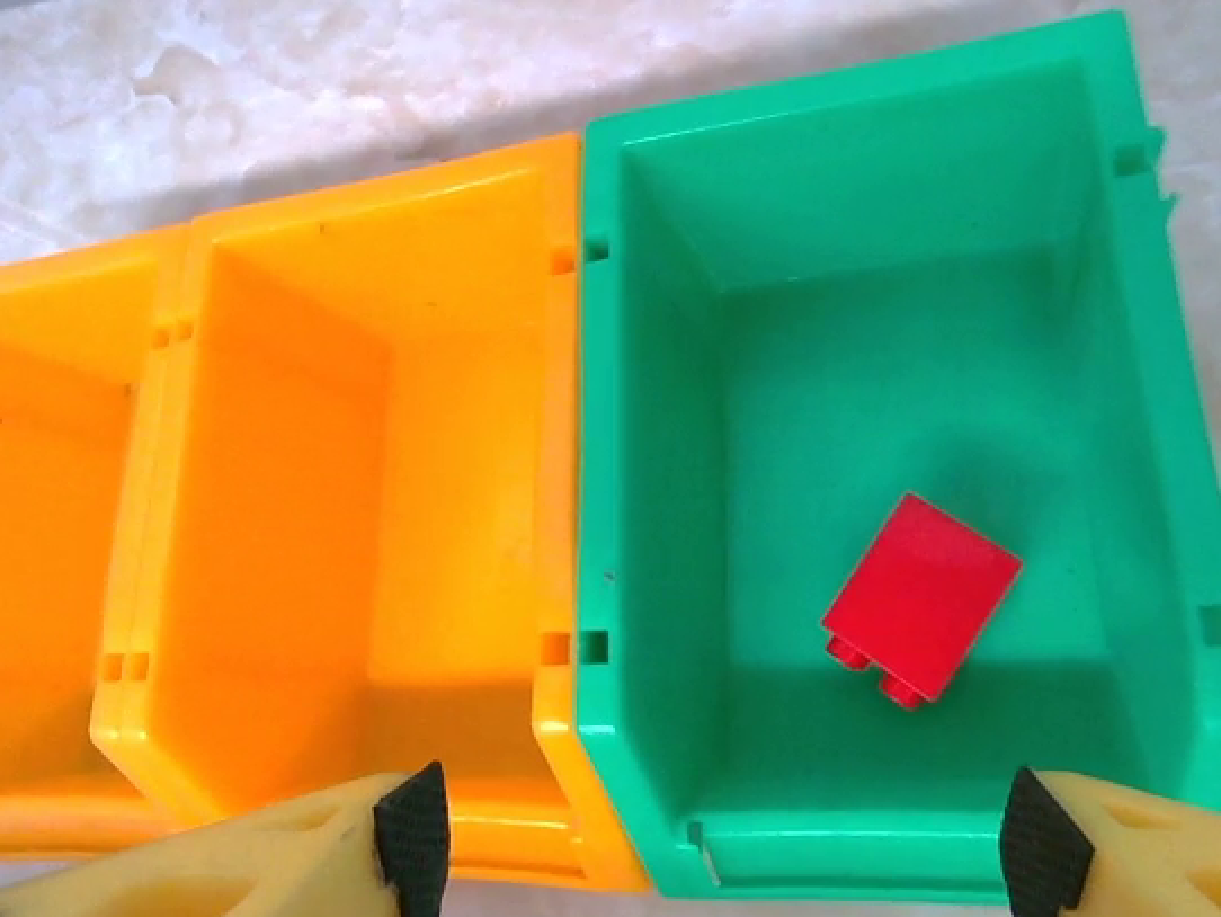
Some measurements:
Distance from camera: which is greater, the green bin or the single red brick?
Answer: The farther one is the green bin.
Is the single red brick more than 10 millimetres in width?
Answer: yes
